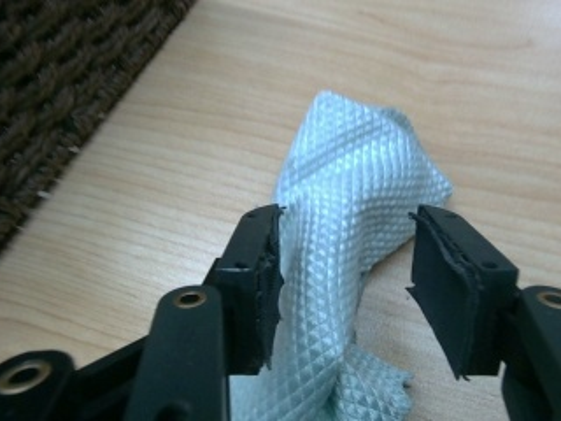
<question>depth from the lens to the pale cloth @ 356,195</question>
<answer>110 millimeters</answer>
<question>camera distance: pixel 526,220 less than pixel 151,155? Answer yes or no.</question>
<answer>yes</answer>
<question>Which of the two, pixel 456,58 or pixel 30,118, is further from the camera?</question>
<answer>pixel 456,58</answer>
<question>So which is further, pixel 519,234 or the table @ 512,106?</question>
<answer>the table @ 512,106</answer>
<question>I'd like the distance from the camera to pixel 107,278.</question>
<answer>153 millimeters</answer>
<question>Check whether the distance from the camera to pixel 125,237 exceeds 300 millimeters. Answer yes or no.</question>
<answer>no</answer>
